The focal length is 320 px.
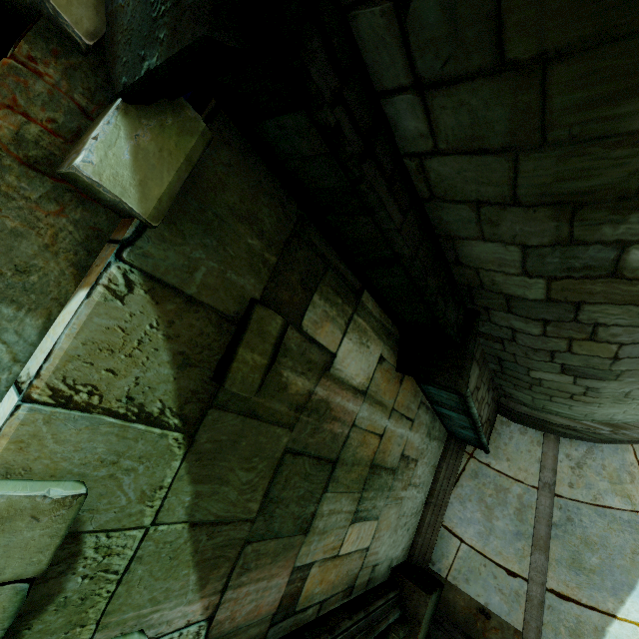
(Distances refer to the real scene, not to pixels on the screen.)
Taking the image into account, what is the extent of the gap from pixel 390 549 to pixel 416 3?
21.4 ft

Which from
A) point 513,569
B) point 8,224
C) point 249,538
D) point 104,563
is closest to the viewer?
point 8,224

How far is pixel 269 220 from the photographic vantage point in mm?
2086

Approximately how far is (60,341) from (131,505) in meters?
1.01

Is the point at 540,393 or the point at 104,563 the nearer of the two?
the point at 104,563

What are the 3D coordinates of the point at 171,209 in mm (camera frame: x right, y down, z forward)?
(-747, -556, 1610)

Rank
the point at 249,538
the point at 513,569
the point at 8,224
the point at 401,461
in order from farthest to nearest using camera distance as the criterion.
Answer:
1. the point at 513,569
2. the point at 401,461
3. the point at 249,538
4. the point at 8,224

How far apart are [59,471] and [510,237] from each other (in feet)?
9.22

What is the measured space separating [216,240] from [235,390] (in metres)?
0.96

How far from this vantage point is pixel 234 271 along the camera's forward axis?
1961mm

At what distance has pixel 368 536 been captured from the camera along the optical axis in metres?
4.45

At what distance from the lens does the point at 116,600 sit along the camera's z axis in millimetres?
1797

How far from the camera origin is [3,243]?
1297 millimetres

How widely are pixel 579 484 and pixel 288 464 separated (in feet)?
18.7

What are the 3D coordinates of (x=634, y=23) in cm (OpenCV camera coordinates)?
(100, -94, 101)

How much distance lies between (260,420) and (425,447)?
4.29m

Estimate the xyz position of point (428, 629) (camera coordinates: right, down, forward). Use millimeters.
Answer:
(1883, 5341, 5504)

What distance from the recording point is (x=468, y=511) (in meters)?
6.11

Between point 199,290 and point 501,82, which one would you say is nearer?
point 501,82

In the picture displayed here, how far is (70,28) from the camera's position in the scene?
125 centimetres

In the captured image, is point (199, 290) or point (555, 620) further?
point (555, 620)

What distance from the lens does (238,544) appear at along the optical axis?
2.47m

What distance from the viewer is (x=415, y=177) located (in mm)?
2045
